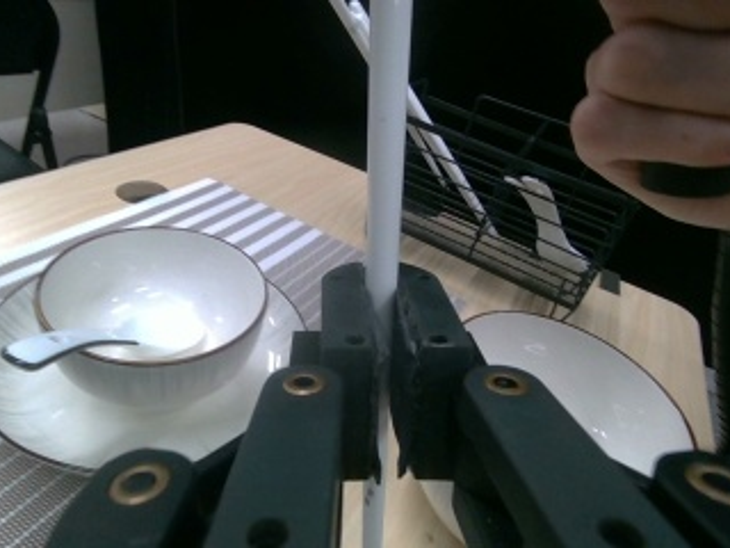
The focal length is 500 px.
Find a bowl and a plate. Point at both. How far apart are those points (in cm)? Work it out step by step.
Bowl: at (163, 286), depth ≈ 30.2 cm
Plate: at (71, 428), depth ≈ 25.3 cm
Offset across the image ≈ 7.8 cm
Depth offset = 30.2 - 25.3 = 4.9 cm
Straight-line distance = √(offset across the image² + depth offset²) = √(7.8² + 4.9²) = 9.2 cm
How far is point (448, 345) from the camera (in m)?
0.08
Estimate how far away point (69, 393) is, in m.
0.27
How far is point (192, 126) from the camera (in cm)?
156.0
